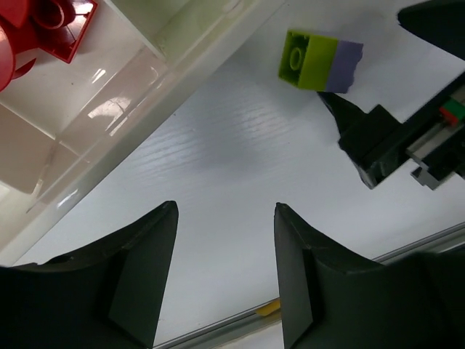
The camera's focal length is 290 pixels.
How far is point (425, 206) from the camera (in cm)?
34.2
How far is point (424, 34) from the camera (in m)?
0.18
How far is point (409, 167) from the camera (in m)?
0.29
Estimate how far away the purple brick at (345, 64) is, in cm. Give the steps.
Actual size ≈ 3.1 cm
Edges: (337, 92), (352, 42)
Size in the image = √((352 − 337)² + (92 − 42)²) = 52 px
Distance from the camera = focal length × actual size / size in the image = 290 × 3.1 / 52 = 17.3 cm
